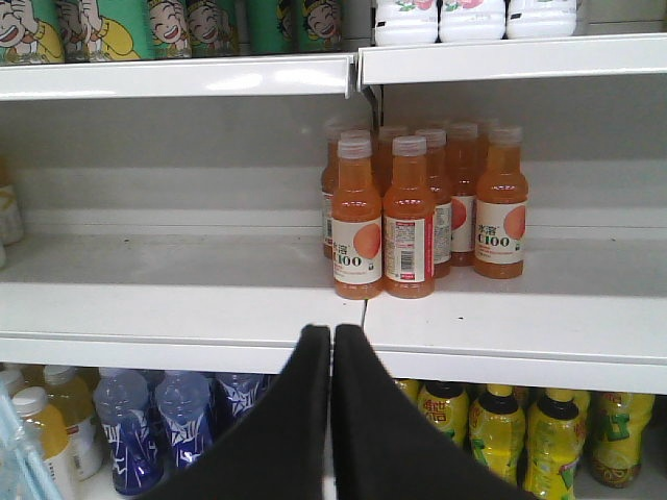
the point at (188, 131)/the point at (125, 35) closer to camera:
the point at (125, 35)
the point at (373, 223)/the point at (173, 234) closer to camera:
the point at (373, 223)
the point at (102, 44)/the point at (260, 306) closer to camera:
the point at (102, 44)
